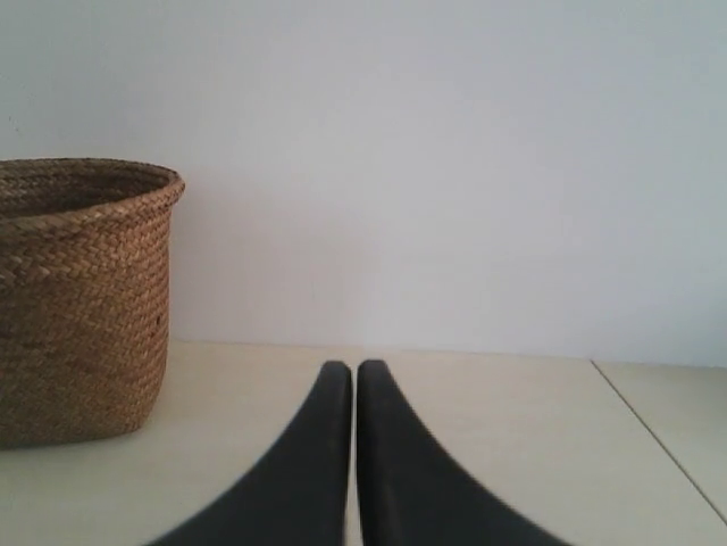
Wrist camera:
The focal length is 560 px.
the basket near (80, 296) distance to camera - 47.8 centimetres
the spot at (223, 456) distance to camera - 53.5 centimetres
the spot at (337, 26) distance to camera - 60.3 centimetres
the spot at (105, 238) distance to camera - 47.0 centimetres
